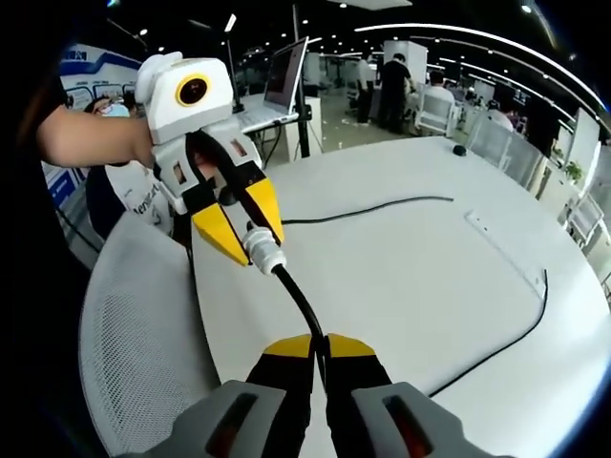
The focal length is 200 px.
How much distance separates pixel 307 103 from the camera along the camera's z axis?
1.611 m

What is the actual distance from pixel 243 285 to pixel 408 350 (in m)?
0.258

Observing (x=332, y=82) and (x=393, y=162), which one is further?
(x=332, y=82)

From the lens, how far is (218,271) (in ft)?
1.052

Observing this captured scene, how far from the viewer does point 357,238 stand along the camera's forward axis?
356mm

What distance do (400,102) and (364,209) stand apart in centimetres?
314.3

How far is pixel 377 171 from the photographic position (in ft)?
1.720

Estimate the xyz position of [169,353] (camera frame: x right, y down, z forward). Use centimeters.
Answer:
(-20.2, 16.3, 19.4)

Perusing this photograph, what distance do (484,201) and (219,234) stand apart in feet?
2.104

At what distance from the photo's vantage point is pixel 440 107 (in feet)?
5.606

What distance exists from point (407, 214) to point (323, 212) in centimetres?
17.9

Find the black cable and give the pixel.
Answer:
(297, 296)

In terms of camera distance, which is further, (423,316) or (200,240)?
(200,240)

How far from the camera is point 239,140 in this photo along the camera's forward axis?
148 mm

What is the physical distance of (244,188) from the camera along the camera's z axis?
13.3cm

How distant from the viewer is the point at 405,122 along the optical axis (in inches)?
106.65

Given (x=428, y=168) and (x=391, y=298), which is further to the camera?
(x=428, y=168)

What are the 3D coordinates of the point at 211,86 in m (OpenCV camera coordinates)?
(-0.082, -0.121, 0.113)
